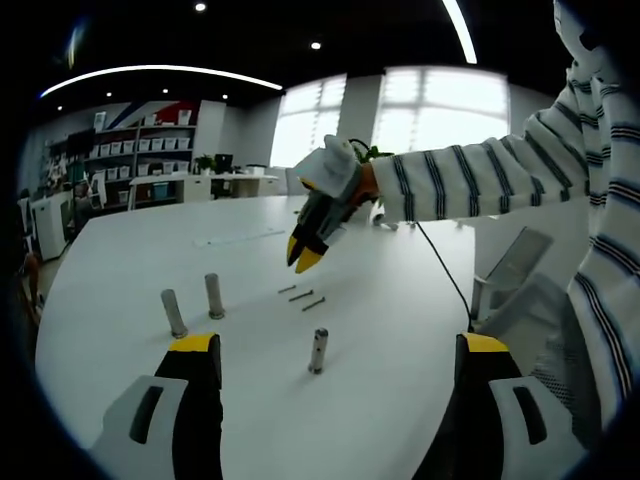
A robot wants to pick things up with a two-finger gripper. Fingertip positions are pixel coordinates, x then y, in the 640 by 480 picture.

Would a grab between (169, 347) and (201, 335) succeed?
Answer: No

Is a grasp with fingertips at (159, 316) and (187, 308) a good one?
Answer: Yes

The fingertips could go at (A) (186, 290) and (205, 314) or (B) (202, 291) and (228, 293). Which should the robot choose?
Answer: B

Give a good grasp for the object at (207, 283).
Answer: [[200, 297], [228, 294]]

